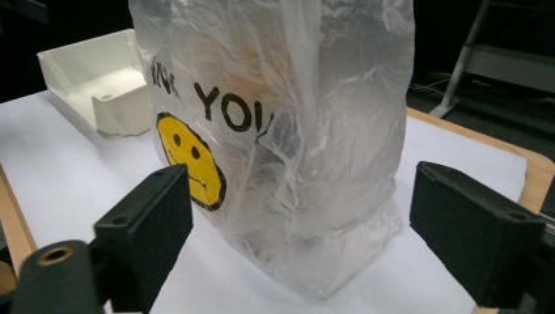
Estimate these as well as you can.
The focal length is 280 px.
please estimate depth for the bin @ [98, 79]
(Unit: centimetres) Leave out the unit.
Answer: 61.7
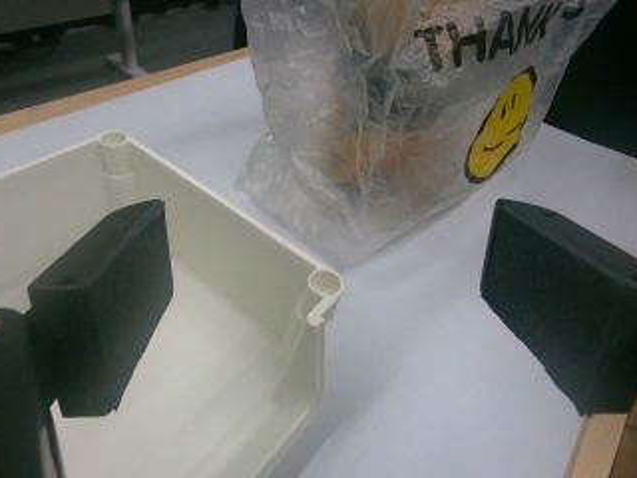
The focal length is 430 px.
please estimate depth for the surface at [277, 238]
(Unit: centimetres) Leave out the unit.
Answer: 23.4
